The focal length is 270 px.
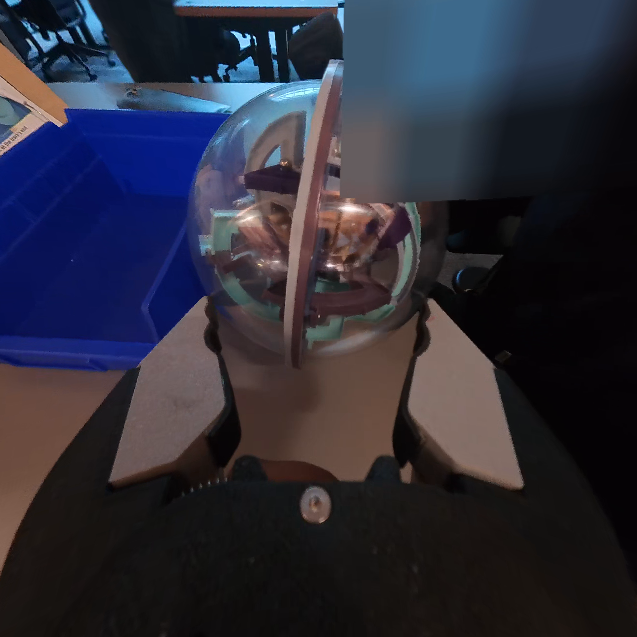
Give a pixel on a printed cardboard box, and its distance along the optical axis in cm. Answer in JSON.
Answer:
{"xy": [20, 103], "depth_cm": 31.6}

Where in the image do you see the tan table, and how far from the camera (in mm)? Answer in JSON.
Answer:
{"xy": [41, 413], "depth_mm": 232}

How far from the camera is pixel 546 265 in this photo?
217 millimetres

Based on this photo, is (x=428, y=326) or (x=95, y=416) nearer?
(x=95, y=416)

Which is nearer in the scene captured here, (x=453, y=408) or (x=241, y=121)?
(x=453, y=408)

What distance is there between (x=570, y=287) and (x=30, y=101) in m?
0.61

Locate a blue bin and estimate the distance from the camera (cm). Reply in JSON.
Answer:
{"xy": [86, 224], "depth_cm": 34.3}

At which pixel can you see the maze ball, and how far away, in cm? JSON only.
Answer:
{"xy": [275, 213], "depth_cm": 10.2}

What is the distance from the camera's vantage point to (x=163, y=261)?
32.7cm

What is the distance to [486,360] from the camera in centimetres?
8.8

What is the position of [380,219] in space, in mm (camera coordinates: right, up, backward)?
(23, 37, -100)

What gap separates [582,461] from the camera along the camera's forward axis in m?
0.23

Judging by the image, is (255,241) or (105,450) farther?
(255,241)

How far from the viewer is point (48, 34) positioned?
105.38 inches

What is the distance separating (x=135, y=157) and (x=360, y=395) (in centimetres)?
41.9

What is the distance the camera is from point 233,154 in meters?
0.11

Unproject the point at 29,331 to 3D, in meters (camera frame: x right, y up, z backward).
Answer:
(-0.293, -0.013, -0.271)

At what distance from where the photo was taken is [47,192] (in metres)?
0.30

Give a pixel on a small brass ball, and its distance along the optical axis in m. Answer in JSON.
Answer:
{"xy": [284, 165], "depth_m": 0.101}

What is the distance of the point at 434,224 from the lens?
111 millimetres

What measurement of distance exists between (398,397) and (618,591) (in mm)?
200

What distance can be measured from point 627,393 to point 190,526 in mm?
274
